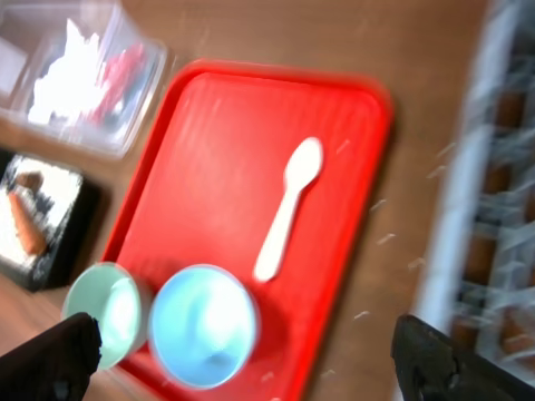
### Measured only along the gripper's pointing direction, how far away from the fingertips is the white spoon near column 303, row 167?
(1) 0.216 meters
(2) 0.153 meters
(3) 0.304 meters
3

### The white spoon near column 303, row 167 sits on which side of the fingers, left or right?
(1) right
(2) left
1

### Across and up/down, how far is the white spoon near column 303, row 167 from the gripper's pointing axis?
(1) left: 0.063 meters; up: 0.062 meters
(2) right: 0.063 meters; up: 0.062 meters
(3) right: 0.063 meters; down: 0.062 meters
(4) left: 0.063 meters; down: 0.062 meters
3

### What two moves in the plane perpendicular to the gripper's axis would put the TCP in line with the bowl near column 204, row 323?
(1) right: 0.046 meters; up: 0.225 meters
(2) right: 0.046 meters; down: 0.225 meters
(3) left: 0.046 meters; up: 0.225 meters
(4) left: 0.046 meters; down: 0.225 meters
4

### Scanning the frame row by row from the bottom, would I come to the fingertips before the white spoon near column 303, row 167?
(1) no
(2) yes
2

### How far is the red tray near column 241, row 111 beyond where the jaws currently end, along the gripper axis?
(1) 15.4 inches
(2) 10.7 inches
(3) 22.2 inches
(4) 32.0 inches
1

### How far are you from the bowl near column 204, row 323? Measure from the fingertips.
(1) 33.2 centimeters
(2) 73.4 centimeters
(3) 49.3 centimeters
1

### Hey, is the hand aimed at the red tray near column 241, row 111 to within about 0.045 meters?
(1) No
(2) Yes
2

